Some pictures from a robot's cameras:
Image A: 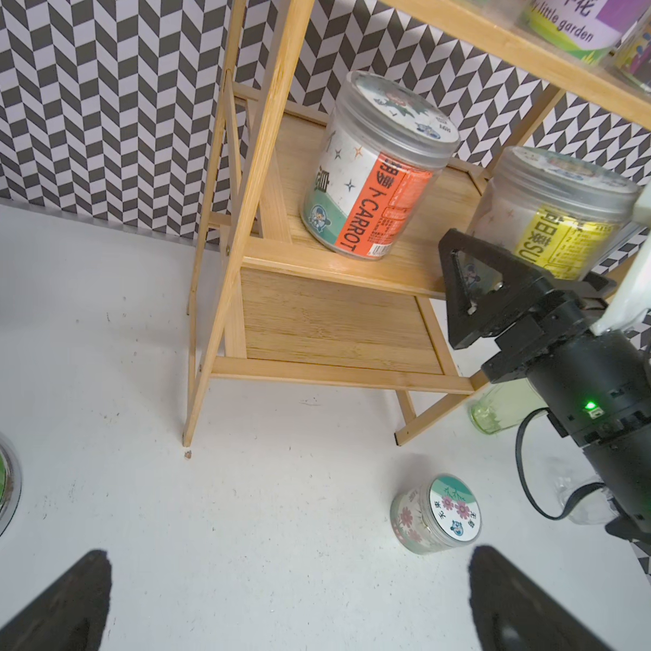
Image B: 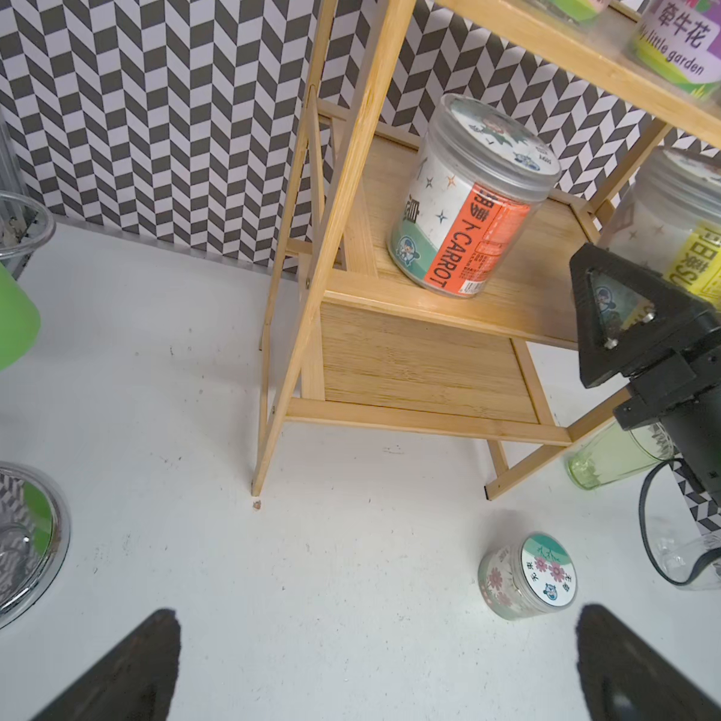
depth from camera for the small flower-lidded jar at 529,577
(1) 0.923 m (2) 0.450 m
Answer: 2
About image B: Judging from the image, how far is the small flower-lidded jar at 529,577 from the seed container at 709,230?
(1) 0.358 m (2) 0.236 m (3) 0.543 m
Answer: 1
